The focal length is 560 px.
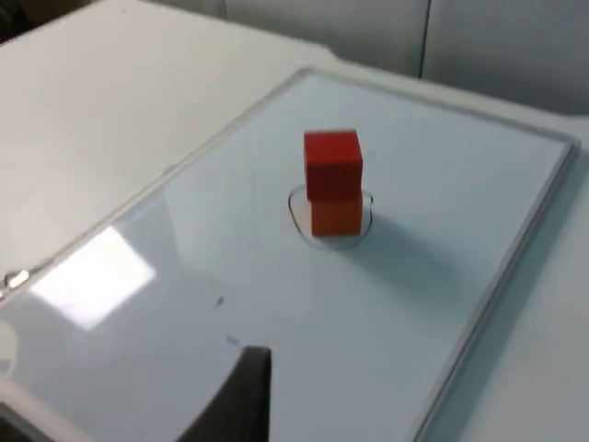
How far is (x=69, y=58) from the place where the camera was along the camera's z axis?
0.89 metres

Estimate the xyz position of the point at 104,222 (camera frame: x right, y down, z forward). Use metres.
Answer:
(-0.202, -0.016, 0.602)

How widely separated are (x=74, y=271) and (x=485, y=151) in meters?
0.47

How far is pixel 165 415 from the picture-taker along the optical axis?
1.423ft

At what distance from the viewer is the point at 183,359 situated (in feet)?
1.54

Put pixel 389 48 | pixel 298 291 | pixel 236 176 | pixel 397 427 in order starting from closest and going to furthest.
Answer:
pixel 397 427 → pixel 298 291 → pixel 236 176 → pixel 389 48

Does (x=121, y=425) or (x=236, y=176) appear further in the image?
(x=236, y=176)

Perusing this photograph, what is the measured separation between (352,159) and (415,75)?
1.471 feet

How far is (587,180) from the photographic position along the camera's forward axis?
62.9 cm

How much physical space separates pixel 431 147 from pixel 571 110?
9.80 inches

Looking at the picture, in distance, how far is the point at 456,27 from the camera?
2.608 feet

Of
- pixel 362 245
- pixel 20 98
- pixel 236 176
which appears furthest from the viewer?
pixel 20 98

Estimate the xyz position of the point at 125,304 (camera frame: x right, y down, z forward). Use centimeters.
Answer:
(-15.4, 6.2, 51.6)

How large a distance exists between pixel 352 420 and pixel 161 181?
0.36 metres

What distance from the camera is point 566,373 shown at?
45.2 centimetres

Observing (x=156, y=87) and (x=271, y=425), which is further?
(x=156, y=87)

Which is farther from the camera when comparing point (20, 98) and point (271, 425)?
point (20, 98)

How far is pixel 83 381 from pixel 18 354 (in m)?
0.07

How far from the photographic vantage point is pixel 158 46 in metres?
0.92

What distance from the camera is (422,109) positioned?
2.424ft

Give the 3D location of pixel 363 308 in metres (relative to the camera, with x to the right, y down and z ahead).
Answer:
(0.062, 0.064, 0.501)

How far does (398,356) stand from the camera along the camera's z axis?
464mm

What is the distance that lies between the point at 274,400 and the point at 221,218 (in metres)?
0.22
